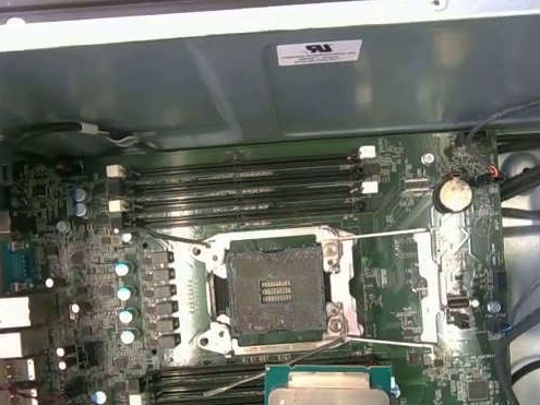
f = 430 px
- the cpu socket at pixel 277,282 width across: 8.6 cm
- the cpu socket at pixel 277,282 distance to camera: 26.7 cm
